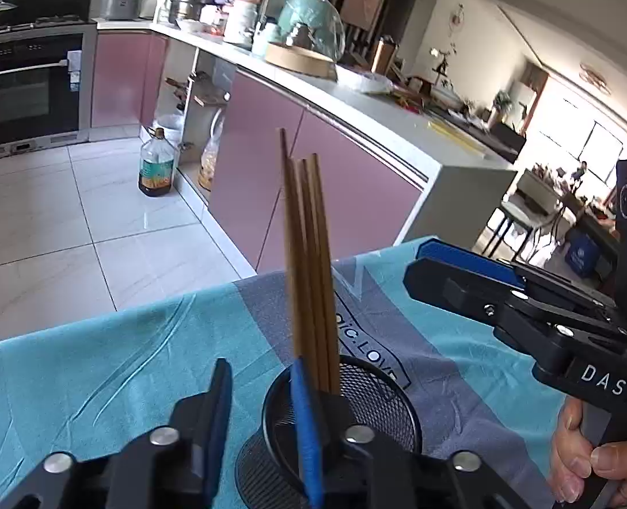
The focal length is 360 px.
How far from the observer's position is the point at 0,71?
1137 mm

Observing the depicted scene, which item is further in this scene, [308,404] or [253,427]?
[253,427]

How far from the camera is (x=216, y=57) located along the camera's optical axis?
4.193ft

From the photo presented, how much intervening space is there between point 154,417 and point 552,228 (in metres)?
4.805

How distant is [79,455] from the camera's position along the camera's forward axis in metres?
0.173

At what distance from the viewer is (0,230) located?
3.571ft

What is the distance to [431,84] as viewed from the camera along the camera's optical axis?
8.052ft

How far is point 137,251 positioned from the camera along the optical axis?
1.298 meters

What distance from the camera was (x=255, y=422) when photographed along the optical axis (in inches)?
9.81

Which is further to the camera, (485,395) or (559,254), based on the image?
(559,254)

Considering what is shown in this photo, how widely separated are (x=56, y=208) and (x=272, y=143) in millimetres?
1099

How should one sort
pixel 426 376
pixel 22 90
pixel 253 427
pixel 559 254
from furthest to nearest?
pixel 559 254 → pixel 22 90 → pixel 426 376 → pixel 253 427

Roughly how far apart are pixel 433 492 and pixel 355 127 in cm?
79.9

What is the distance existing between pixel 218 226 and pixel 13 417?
1.282 m

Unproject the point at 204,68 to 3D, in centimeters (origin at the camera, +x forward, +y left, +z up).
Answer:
(134.8, 44.5, 82.9)

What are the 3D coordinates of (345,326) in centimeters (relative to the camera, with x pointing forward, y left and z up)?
(36.0, -3.4, -7.4)

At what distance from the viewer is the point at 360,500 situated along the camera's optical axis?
0.064 meters

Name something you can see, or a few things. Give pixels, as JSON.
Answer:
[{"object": "black mesh cup", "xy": [268, 480]}]
